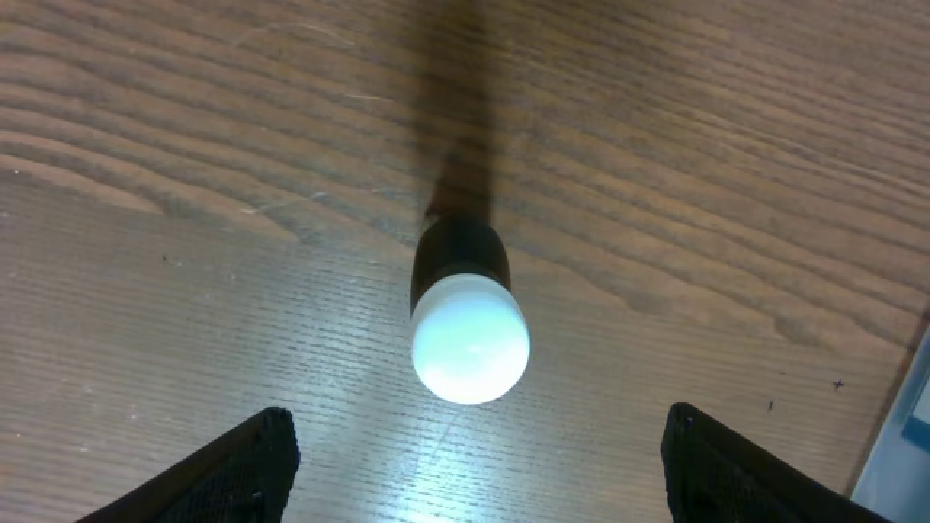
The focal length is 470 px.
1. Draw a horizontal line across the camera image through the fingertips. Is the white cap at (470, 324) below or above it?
above
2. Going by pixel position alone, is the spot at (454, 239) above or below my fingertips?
above
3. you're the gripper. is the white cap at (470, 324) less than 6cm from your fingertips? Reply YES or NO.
YES
